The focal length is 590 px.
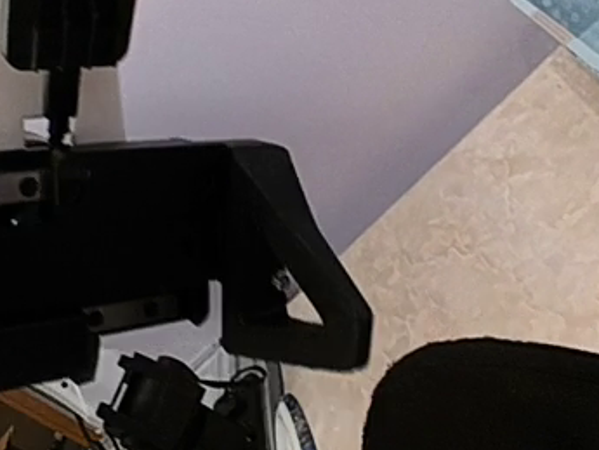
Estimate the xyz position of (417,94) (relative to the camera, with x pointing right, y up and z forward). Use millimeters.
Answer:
(125, 138, 609)

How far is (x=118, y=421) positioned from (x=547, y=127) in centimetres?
44.9

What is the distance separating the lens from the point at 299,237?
0.473 ft

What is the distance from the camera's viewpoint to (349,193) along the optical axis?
2.149 ft

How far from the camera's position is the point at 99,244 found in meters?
0.17

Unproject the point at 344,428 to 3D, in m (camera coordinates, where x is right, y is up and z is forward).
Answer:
(0.037, -0.167, 0.467)

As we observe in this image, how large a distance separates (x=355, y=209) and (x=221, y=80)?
208 millimetres

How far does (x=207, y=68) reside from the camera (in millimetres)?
572

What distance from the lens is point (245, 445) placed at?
0.52 metres

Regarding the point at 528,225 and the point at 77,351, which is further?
the point at 528,225

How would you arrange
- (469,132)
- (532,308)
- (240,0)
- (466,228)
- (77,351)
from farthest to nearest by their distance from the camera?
(469,132) > (240,0) > (466,228) > (532,308) > (77,351)

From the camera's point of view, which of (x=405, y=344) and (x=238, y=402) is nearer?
(x=405, y=344)

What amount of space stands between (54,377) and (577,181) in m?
0.41

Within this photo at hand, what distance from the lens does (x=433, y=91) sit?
60.8cm

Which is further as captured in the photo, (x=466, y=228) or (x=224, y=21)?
(x=224, y=21)

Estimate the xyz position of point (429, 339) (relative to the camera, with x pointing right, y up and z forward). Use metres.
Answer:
(0.103, -0.091, 0.458)

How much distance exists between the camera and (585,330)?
346 millimetres

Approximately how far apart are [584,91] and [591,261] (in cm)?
18.9

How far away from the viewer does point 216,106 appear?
0.59 metres

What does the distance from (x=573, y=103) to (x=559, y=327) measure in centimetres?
22.9

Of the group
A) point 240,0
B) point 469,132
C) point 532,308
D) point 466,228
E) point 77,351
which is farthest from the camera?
point 469,132

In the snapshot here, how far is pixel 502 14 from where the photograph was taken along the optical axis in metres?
0.57

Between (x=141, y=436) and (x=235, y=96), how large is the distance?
338 mm
